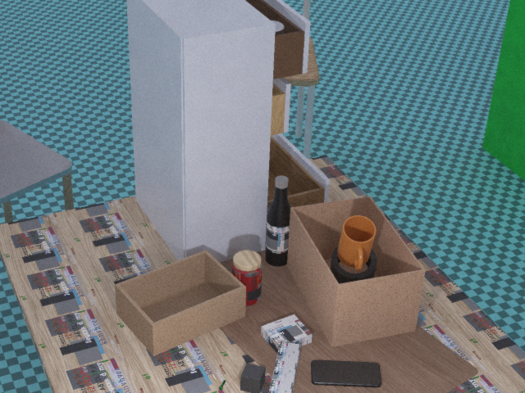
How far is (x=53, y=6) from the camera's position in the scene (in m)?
5.168

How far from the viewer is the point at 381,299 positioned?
198.9cm

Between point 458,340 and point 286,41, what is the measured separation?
2.491 feet

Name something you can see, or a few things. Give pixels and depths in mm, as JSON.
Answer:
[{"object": "phone", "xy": [345, 373], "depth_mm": 1942}, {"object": "bottle", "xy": [278, 225], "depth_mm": 2190}]

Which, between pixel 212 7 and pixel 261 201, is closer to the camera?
pixel 212 7

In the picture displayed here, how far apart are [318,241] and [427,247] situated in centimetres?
122.1

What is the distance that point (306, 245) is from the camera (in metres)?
2.092

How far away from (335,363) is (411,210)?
1.684 m

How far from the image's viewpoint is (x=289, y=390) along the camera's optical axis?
6.065ft

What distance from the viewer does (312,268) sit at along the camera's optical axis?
2070mm

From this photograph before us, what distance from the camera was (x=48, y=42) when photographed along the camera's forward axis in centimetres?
476.1

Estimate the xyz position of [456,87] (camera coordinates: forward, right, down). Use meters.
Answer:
(4.488, 0.932, -0.526)

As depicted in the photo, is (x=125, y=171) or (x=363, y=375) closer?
(x=363, y=375)

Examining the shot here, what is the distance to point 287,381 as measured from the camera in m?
1.868

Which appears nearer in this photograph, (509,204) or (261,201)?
(261,201)

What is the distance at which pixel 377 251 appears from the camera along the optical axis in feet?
7.256

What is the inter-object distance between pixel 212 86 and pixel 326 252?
0.532 m

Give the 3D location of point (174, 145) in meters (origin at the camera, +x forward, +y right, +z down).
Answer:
(2.095, -0.198, -0.115)
